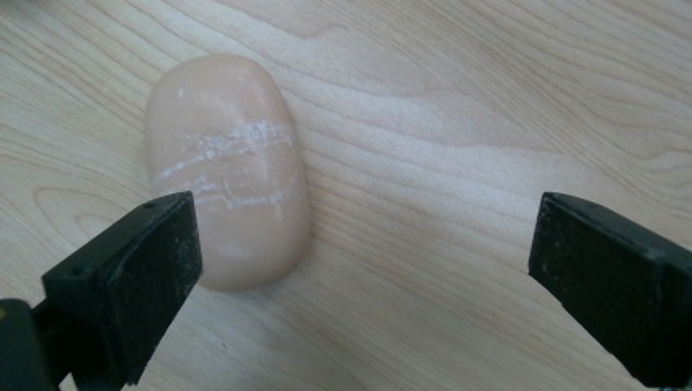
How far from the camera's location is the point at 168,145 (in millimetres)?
127

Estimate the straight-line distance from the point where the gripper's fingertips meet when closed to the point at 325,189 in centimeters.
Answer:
4.4

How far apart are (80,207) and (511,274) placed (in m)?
0.188

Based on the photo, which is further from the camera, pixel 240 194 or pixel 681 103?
pixel 681 103

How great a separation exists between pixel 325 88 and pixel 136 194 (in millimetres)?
94

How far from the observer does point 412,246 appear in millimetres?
151

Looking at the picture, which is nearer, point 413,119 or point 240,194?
point 240,194

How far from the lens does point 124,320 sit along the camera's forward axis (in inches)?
2.43

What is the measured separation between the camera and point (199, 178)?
4.94 inches

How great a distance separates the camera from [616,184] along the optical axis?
14.9 cm

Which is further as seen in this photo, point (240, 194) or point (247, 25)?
point (247, 25)

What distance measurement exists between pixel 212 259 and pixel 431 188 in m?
0.091

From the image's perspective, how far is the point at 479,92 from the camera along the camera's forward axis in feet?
0.495

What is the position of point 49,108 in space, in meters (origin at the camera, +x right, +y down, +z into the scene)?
(-0.128, -0.038, 0.153)

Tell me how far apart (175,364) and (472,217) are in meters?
0.143

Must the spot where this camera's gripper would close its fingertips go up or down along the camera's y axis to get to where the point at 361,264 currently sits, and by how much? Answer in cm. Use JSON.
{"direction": "down", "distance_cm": 2.3}

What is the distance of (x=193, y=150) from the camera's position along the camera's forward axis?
12.6cm

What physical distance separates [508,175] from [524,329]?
6.6cm

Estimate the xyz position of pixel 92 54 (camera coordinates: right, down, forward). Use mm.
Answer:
(-110, -61, 153)

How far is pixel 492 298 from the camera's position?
15.0cm

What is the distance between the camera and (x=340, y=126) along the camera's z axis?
0.498 feet

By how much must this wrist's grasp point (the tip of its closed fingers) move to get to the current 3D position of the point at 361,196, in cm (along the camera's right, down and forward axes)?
(-0.2, -0.6, 3.9)

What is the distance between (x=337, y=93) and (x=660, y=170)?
0.140 metres

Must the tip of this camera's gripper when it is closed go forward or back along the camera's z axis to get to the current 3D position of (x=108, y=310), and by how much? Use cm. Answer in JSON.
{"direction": "back", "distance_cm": 5.4}

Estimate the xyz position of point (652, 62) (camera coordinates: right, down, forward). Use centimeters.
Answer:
(13.0, -5.6, 14.9)
